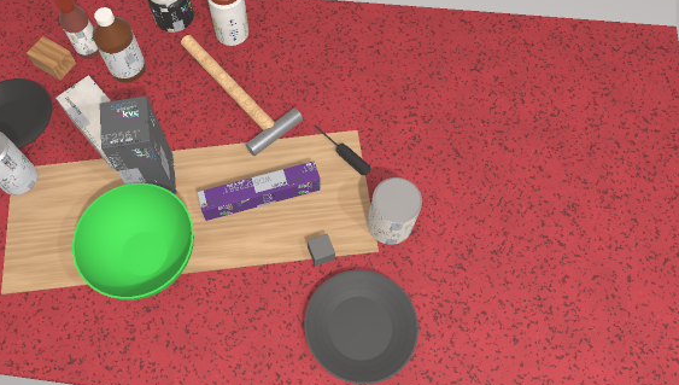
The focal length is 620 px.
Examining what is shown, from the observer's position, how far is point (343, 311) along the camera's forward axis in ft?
3.210

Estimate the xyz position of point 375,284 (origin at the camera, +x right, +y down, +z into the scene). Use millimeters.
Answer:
(56, 144, 986)

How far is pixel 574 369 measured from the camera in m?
0.965

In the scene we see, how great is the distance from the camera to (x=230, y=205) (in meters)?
1.004

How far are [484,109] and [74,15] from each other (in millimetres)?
754

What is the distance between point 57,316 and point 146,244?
17.9cm

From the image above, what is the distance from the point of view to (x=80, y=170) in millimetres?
1057

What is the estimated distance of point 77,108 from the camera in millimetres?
1018

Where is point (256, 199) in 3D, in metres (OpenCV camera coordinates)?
(-0.138, 0.012, 1.013)

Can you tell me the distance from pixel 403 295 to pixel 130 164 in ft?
1.530

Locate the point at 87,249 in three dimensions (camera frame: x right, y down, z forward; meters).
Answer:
(-0.402, 0.091, 0.957)

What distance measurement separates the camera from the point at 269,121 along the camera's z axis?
108.2cm

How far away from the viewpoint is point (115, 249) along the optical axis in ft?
3.267

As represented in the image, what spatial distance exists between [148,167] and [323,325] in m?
0.367

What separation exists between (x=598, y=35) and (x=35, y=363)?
1151 mm

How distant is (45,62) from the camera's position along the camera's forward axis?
1.100 m

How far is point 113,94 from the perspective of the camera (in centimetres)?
112.4
